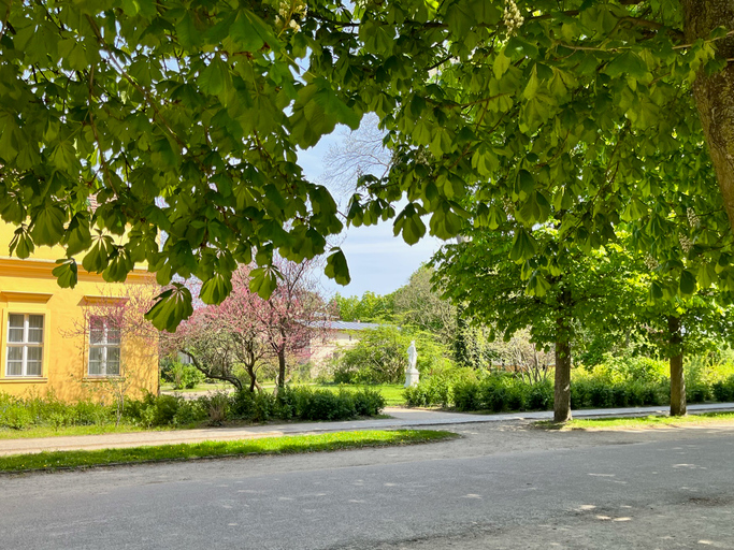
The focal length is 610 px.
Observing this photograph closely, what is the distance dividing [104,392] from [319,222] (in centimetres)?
1494

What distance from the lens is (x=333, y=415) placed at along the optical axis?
16.1 meters

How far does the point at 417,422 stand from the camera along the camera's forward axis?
1551cm

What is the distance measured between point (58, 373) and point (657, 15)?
1589cm

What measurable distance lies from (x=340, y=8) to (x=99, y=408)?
12467 millimetres

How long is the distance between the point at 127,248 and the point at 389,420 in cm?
1286

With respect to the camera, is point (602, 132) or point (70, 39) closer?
point (70, 39)

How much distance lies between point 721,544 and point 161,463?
767 cm

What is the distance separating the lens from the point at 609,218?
18.5ft

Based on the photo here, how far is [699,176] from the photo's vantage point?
6597 mm

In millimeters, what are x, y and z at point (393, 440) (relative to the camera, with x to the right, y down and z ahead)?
(531, 3295, 12150)

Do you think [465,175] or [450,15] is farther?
[465,175]

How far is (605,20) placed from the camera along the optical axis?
3036mm

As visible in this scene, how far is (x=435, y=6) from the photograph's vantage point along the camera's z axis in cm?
563

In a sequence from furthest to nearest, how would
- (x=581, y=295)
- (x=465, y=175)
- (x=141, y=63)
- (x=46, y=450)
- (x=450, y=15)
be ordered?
(x=581, y=295) > (x=46, y=450) > (x=465, y=175) > (x=141, y=63) > (x=450, y=15)

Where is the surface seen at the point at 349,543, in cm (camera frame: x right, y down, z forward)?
(-15, 235, 535)

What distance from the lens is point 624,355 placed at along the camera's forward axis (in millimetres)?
25853

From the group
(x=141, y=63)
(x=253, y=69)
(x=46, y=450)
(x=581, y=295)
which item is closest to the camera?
(x=253, y=69)

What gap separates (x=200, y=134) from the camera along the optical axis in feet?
12.8

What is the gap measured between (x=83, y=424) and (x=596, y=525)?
1233cm

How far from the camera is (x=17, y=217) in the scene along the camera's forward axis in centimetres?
399

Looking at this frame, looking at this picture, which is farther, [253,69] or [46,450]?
[46,450]

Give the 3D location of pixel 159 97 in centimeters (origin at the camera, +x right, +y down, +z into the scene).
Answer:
(-143, -122, 419)
